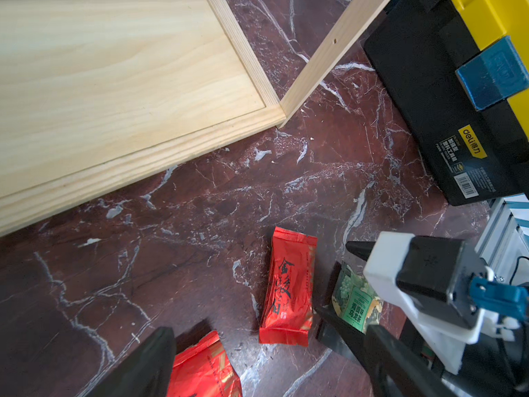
Depth to the red tea bag near 286,320, please. (Unit: cm) No need to be exact.

22 centimetres

is the gripper right of the red tea bag near 286,320
Write 1 for yes and 0 for no.

0

